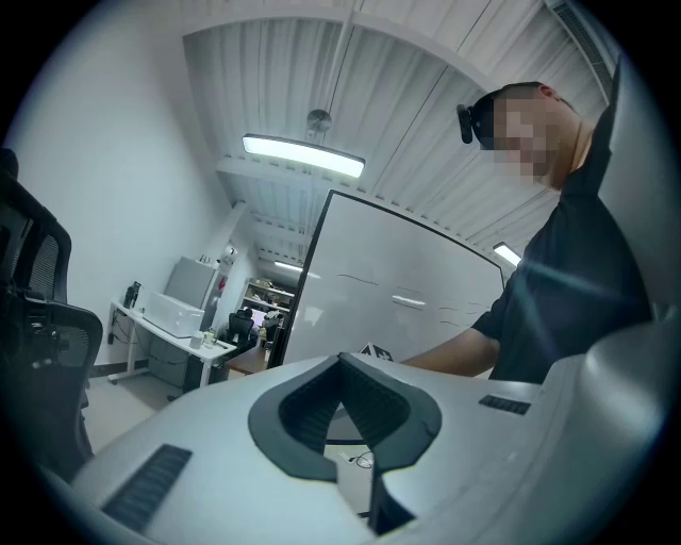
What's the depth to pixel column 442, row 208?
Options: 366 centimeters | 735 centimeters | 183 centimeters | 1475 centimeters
183 centimeters
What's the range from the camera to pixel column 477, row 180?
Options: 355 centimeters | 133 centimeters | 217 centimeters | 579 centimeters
133 centimeters
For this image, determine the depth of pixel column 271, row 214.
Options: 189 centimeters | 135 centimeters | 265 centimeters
265 centimeters
